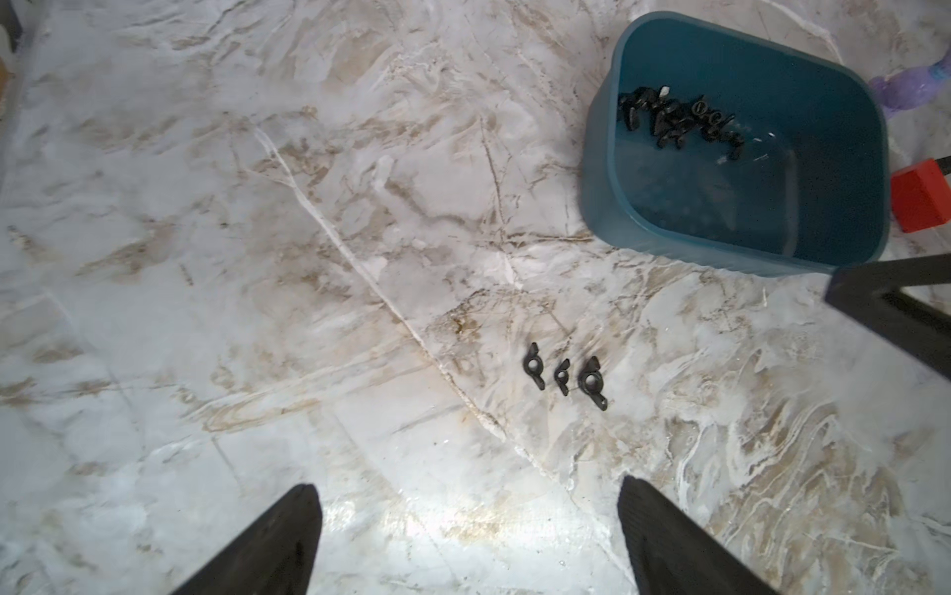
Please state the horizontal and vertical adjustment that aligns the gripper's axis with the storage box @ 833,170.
right: 325 mm and up: 58 mm
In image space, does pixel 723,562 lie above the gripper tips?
no
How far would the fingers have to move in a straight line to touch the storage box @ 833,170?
418 mm
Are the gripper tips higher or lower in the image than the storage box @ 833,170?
lower
